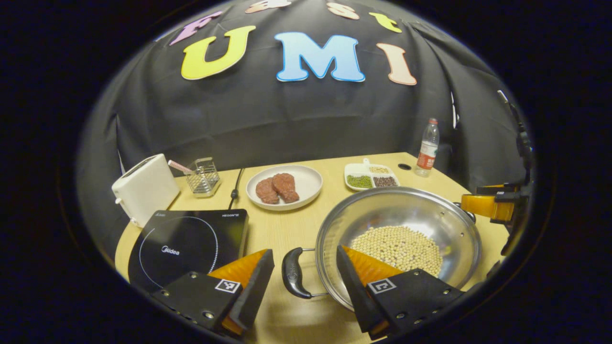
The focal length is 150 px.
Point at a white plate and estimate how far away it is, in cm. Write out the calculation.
Pixel: (309, 179)
Edge pixels: (246, 187), (321, 187)
Apparent size = 321 - 246 = 75 px
Physical size ~ 21.5 cm
Distance = focal length * physical size / apparent size = 150 * 21.5 / 75 = 43.0 cm
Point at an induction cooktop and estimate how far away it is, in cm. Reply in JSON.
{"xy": [190, 240], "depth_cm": 19.0}
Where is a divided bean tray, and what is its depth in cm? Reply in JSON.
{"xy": [355, 170], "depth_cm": 47.8}
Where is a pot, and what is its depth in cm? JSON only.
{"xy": [398, 206], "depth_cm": 25.2}
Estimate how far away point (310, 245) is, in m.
0.258
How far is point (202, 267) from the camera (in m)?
0.145
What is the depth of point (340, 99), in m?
0.543
